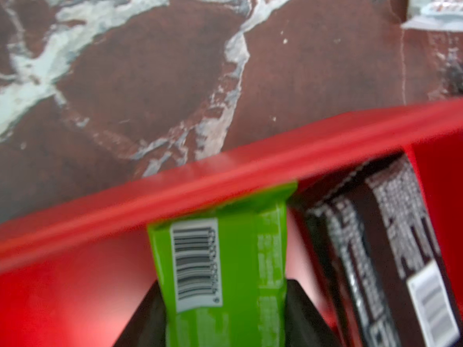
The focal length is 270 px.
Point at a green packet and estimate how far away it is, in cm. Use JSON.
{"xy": [218, 251], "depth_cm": 8.0}
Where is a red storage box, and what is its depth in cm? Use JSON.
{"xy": [21, 301], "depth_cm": 10.8}
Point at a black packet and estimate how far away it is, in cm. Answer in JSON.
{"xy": [365, 215], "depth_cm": 8.3}
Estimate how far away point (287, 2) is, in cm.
10.5
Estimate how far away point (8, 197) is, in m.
0.11
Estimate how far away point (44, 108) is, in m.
0.11
